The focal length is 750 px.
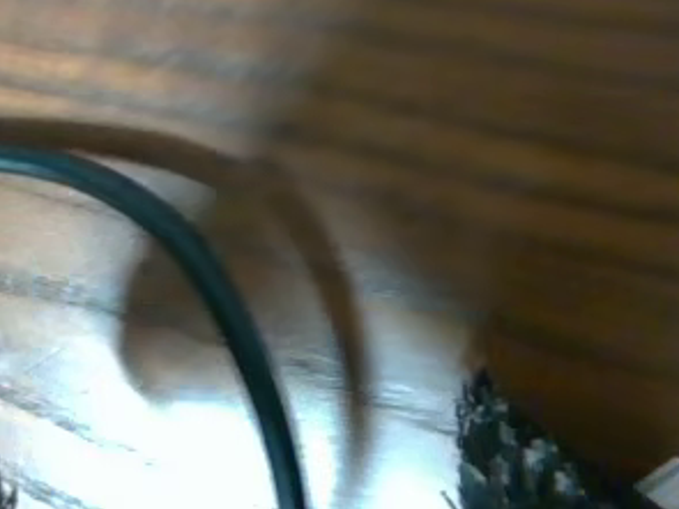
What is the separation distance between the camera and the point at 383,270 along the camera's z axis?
102mm

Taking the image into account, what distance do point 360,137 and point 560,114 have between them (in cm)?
2.4

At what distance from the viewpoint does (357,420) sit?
0.11 meters

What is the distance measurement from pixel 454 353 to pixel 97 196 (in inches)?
2.12

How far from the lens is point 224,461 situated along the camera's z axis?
113 mm

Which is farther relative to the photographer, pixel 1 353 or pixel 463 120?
pixel 1 353

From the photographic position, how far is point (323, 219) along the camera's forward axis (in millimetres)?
101

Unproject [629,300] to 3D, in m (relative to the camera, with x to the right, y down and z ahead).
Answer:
(0.034, 0.005, 0.098)

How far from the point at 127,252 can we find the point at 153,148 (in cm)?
1.6

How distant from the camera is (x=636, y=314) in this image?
0.10 m

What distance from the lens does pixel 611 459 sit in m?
0.10

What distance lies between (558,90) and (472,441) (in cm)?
4.6

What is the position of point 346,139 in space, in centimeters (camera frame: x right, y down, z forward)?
(0.1, -1.5, 9.8)

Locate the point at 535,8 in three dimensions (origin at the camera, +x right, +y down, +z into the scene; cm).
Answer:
(2.2, -2.9, 9.1)

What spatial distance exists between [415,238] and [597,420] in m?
0.03

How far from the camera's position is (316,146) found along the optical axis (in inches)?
3.90

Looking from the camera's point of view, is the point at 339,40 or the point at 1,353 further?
the point at 1,353

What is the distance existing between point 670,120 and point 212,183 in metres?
0.06

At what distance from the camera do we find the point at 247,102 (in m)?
0.10

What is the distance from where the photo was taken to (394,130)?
0.318 feet
